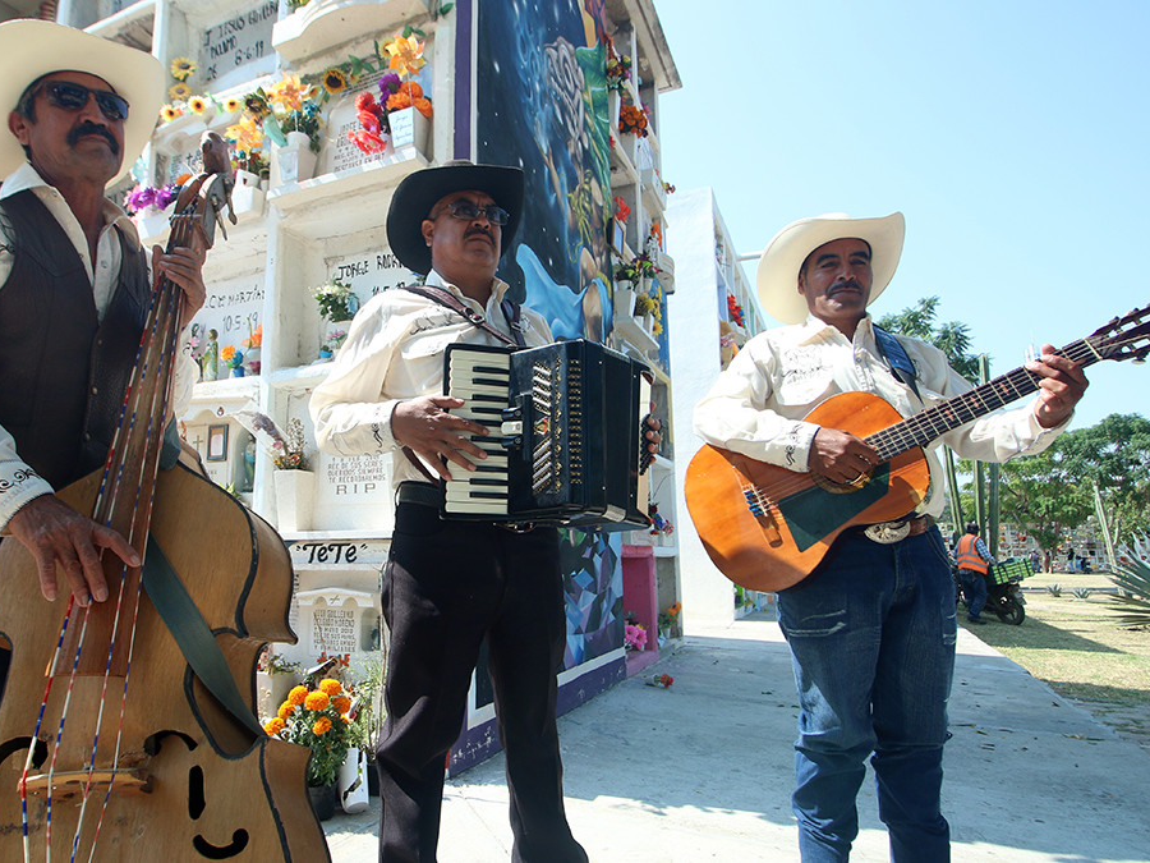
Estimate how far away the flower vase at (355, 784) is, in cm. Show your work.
Edges: (350, 747), (354, 814)
Physical size ≈ 32.8 cm
Size in pixels = √((354 - 350)² + (814 - 747)²) = 67 px
Focal length ≈ 730 px
Depth = focal length × physical size / size in pixels = 730 × 32.8 / 67 = 357.4 cm
